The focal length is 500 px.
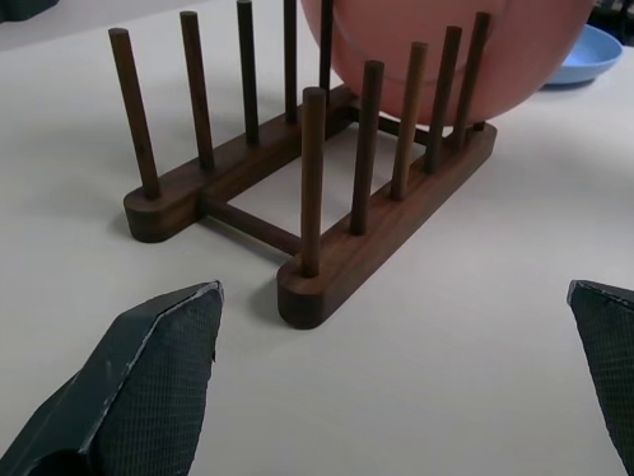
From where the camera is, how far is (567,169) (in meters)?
0.333

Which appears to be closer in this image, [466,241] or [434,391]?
[434,391]

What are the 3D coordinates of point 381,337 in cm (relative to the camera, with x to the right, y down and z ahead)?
(2.7, 4.2, 20.8)

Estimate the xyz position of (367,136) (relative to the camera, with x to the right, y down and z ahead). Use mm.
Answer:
(21, -42, 210)

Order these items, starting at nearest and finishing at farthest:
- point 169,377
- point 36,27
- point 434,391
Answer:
point 169,377, point 434,391, point 36,27

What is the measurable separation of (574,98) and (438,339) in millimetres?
337

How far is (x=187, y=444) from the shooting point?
8.2 centimetres

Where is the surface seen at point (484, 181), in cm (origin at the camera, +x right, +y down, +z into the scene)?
(10.6, -3.6, 31.7)

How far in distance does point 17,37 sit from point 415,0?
1.287ft

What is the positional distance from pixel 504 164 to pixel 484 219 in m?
0.075

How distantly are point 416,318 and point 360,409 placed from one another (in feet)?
0.179

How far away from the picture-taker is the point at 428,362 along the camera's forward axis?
198 millimetres

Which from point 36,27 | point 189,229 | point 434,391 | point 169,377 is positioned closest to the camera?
point 169,377

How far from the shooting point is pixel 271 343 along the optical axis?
0.204m

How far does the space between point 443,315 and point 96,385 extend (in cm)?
17.7

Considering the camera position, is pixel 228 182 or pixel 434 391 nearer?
pixel 434 391

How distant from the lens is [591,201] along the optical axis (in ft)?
0.992

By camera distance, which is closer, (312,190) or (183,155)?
(312,190)

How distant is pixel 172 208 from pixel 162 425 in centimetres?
19.3

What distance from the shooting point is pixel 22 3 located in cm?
52.3

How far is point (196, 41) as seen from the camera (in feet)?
0.791

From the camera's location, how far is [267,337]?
0.678ft

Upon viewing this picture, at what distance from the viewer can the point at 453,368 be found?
0.195 metres
